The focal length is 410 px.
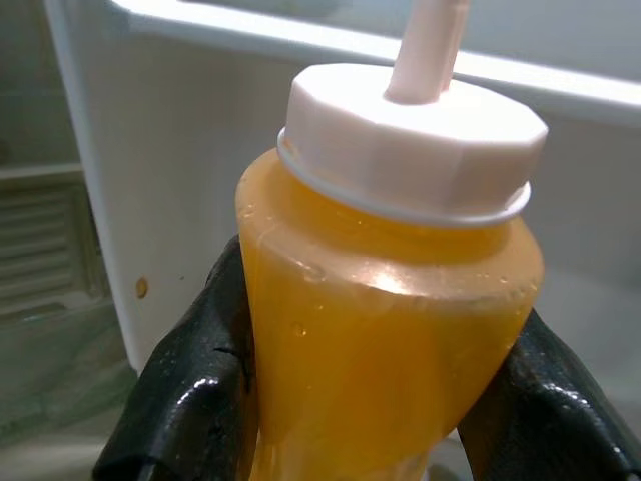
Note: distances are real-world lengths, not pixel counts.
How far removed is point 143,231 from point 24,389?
424 millimetres

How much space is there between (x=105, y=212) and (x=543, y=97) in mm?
190

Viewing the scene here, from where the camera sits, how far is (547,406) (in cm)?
5.5

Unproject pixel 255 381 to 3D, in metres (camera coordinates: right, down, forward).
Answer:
(-0.011, 0.024, 0.065)

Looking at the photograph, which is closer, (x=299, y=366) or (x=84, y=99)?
(x=299, y=366)

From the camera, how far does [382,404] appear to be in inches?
2.28

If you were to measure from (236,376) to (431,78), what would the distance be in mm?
51

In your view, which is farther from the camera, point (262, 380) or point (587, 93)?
point (587, 93)

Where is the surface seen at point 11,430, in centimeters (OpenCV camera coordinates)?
(-39.9, 25.0, 51.4)

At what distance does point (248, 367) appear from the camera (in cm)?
6.2

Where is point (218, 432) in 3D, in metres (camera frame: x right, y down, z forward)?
(-0.014, 0.027, 0.056)

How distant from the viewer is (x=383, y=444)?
6.3 centimetres

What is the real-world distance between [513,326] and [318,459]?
0.129 feet

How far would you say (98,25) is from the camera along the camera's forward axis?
14.9 centimetres

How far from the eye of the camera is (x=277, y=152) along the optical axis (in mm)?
61

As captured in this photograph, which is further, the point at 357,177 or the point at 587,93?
the point at 587,93

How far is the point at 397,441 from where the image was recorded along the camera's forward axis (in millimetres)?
63

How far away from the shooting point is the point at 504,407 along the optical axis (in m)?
0.060

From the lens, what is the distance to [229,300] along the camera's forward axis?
0.211 feet
